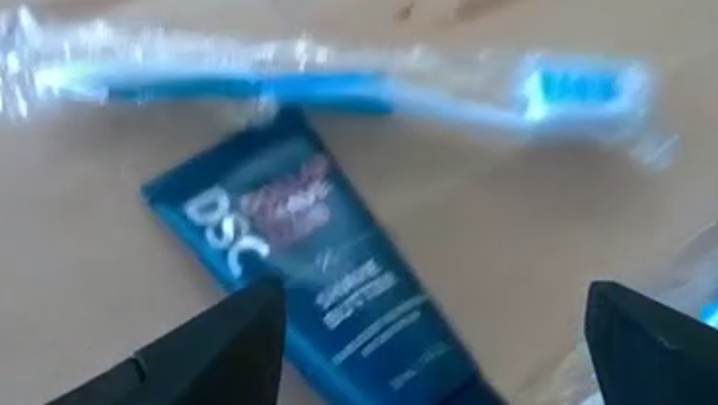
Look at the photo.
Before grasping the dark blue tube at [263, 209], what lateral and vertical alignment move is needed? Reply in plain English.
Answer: Aiming the tool tip at the dark blue tube without moving forward requires 38 mm left and 2 mm up.
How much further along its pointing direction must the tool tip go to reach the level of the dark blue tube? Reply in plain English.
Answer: To be level with the dark blue tube, the gripper must still advance 49 mm.
